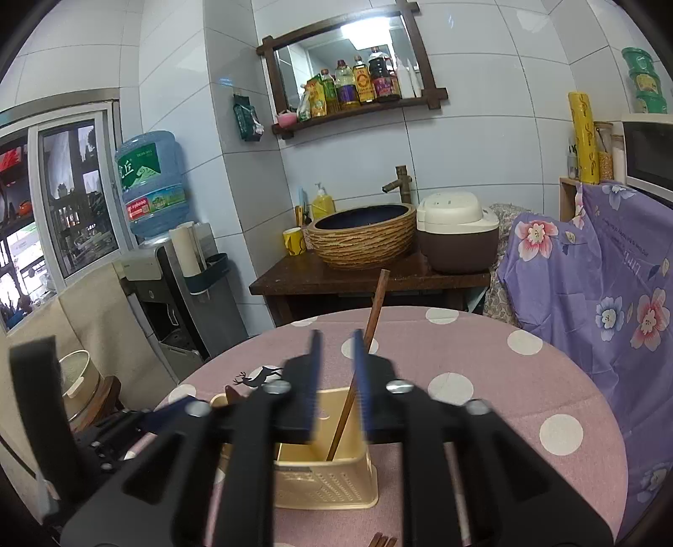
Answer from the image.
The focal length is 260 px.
Do you think the spot at pixel [529, 299] or the spot at pixel [269, 240] is closer to the camera?
(A) the spot at pixel [529, 299] (B) the spot at pixel [269, 240]
Answer: A
Let me know the depth of the spot at pixel [298, 473].
(A) 14.7 centimeters (B) 7.4 centimeters (C) 3.7 centimeters (D) 29.4 centimeters
Answer: A
Between the spot at pixel [157, 173] and the spot at pixel [240, 87], what's closest to the camera?
(A) the spot at pixel [240, 87] (B) the spot at pixel [157, 173]
Answer: B
Work out how far the spot at pixel [439, 204] is from the camera's viewpoint.
(A) 221.4 centimeters (B) 62.4 centimeters (C) 95.1 centimeters (D) 145.1 centimeters
Answer: B
